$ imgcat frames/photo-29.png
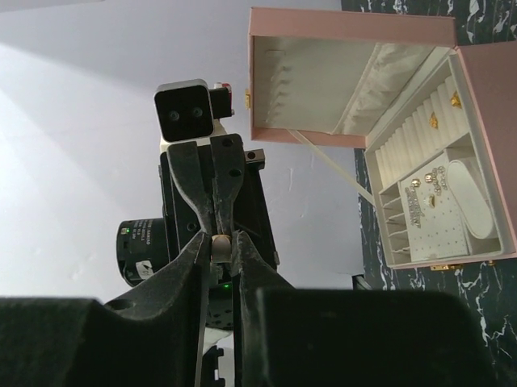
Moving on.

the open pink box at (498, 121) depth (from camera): 277mm
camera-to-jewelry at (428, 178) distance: 364mm
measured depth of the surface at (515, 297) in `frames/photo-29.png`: 369mm
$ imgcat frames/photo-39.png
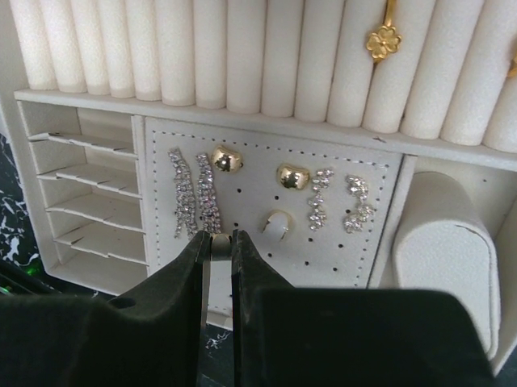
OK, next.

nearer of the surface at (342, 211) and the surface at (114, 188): the surface at (342, 211)
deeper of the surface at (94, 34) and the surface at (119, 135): the surface at (119, 135)
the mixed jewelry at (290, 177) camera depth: 137mm
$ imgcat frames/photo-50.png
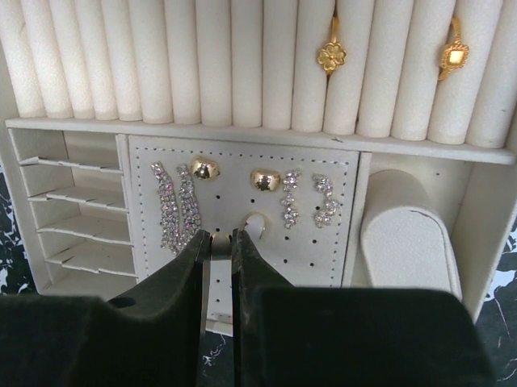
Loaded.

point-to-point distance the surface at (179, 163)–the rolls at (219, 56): 49mm
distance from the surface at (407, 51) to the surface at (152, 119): 107mm
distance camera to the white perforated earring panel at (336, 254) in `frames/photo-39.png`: 147mm
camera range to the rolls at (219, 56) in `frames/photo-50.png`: 142mm
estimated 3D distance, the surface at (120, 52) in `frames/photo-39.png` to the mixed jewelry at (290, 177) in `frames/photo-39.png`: 87mm
